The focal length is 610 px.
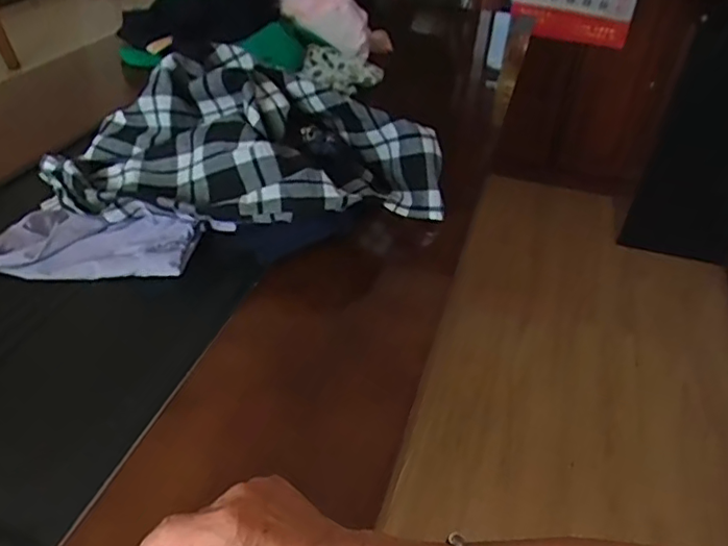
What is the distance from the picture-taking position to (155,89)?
0.686m

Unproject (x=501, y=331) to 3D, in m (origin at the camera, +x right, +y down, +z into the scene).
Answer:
(0.404, 0.174, 1.788)

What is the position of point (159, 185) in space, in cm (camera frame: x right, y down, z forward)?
(-22.5, -9.6, 66.6)

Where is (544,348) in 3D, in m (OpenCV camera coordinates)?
(0.528, 0.221, 1.771)

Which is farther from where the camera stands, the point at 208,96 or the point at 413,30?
the point at 413,30

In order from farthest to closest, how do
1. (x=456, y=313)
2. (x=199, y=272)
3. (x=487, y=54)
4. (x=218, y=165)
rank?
(x=487, y=54) → (x=456, y=313) → (x=199, y=272) → (x=218, y=165)

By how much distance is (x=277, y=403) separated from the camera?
1.641 ft

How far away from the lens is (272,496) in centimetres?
36.0

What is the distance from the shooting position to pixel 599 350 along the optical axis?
5.679ft

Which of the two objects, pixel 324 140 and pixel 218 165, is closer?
pixel 218 165

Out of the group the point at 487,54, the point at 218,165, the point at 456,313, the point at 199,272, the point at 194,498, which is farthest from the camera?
the point at 487,54

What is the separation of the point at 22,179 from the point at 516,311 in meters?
1.345

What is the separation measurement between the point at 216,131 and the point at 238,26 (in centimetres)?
59.6

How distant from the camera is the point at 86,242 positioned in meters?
0.637

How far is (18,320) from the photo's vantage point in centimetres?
57.7

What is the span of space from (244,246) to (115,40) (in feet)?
2.142

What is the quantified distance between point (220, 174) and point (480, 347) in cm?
132.3

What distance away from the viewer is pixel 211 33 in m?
1.131

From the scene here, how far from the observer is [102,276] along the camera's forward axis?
610mm

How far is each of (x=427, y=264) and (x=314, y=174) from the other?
0.218m

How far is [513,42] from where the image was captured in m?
1.951

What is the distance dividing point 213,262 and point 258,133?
0.510 feet

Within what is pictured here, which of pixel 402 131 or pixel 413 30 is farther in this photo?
pixel 413 30
